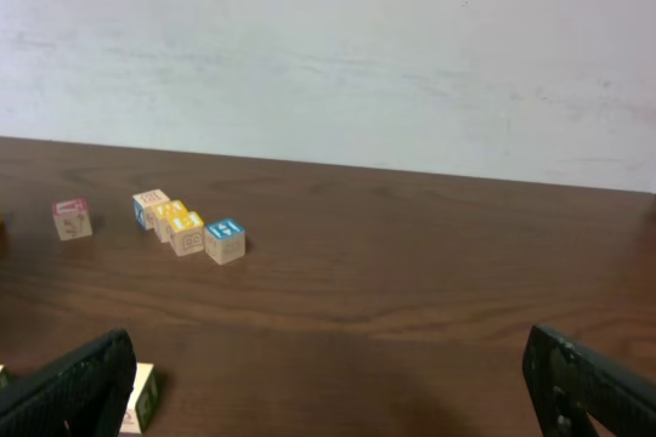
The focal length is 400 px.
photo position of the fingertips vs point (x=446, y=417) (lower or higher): higher
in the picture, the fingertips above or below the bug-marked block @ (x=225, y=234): below
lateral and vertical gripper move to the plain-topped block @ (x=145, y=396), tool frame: 10.8 cm left / 12.7 cm down
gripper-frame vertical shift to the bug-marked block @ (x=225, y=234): 10.1 cm down
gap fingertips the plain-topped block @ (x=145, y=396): 19.4 cm
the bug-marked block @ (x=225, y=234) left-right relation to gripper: left
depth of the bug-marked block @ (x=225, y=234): 37.7 cm
